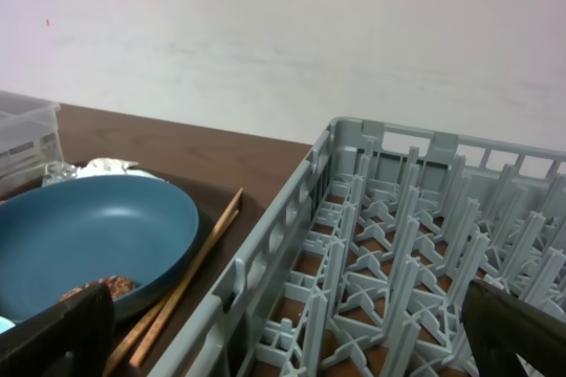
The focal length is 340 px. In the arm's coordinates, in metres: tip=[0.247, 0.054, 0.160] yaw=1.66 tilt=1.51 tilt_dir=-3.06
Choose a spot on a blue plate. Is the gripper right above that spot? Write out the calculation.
Blue plate: pixel (87, 229)
Spot straight below the gripper: below the picture
Offset right in the picture ≈ -0.216 m
Offset up in the picture ≈ 0.233 m
Picture right, in the arm's axes = (cos(yaw), sin(yaw)) = (cos(1.66), sin(1.66)) = (-0.089, 0.996)
Picture up, in the arm's axes = (-sin(yaw), cos(yaw)) = (-0.996, -0.089)
Move = offset right × picture right + offset up × picture up = -0.216 × (-0.089, 0.996) + 0.233 × (-0.996, -0.089) = (-0.213, -0.236) m
Goal = tip + move = (0.247, 0.054) + (-0.213, -0.236) = (0.034, -0.182) m
Length of the move = √((-0.213)² + (-0.236)²) = 0.318 m
Lined up (within 0.02 m)? 0.318 ≥ 0.02, so no
